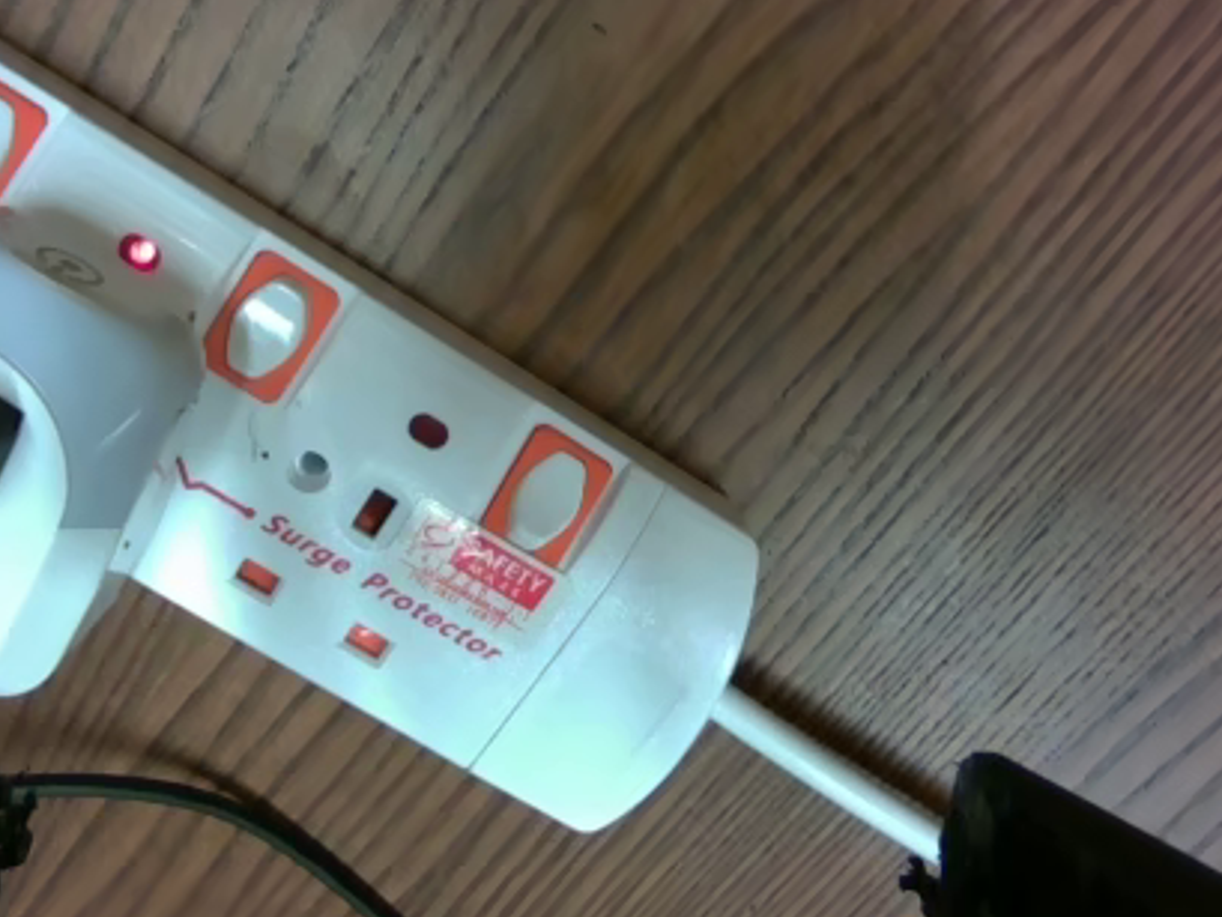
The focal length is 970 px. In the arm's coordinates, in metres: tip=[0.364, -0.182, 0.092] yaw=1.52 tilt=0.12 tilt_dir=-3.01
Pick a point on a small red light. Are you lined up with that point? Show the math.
Small red light: pixel (144, 255)
Spot straight below the gripper: (490, 522)
Offset right in the image ~ -0.056 m
Offset up in the image ~ 0.043 m
Image right, in the arm's axes = (cos(yaw), sin(yaw)) = (cos(1.52), sin(1.52)) = (0.051, 0.999)
Image up, in the arm's axes = (-sin(yaw), cos(yaw)) = (-0.999, 0.051)
Move = offset right * image right + offset up * image up = -0.056 * (0.051, 0.999) + 0.043 * (-0.999, 0.051) = (-0.046, -0.054) m
Target = tip + move = (0.364, -0.182) + (-0.046, -0.054) = (0.318, -0.236) m
Length of the move = sqrt((-0.046)**2 + (-0.054)**2) = 0.071 m
Lined up (within 0.02 m)? 0.071 >= 0.02, so no
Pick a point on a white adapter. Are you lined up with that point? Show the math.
White adapter: pixel (4, 569)
Spot straight below the gripper: (490, 522)
Offset right in the image ~ -0.067 m
Offset up in the image ~ 0.005 m (measured parallel to the ground, though from here the point appears below the landing spot)
Image right, in the arm's axes = (cos(yaw), sin(yaw)) = (cos(1.52), sin(1.52)) = (0.051, 0.999)
Image up, in the arm's axes = (-sin(yaw), cos(yaw)) = (-0.999, 0.051)
Move = offset right * image right + offset up * image up = -0.067 * (0.051, 0.999) + 0.005 * (-0.999, 0.051) = (-0.008, -0.067) m
Target = tip + move = (0.364, -0.182) + (-0.008, -0.067) = (0.356, -0.249) m
Length of the move = sqrt((-0.008)**2 + (-0.067)**2) = 0.067 m
Lined up (within 0.02 m)? 0.067 >= 0.02, so no
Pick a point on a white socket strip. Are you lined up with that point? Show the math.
White socket strip: pixel (518, 551)
Spot straight below the gripper: (490, 522)
Offset right in the image ~ 0.004 m
Offset up in the image ~ -0.006 m
Image right, in the arm's axes = (cos(yaw), sin(yaw)) = (cos(1.52), sin(1.52)) = (0.051, 0.999)
Image up, in the arm's axes = (-sin(yaw), cos(yaw)) = (-0.999, 0.051)
Move = offset right * image right + offset up * image up = 0.004 * (0.051, 0.999) + (-0.006) * (-0.999, 0.051) = (0.006, 0.004) m
Target = tip + move = (0.364, -0.182) + (0.006, 0.004) = (0.370, -0.178) m
Length of the move = sqrt(0.006**2 + 0.004**2) = 0.007 m
Lined up (within 0.02 m)? 0.007 < 0.02, so yes
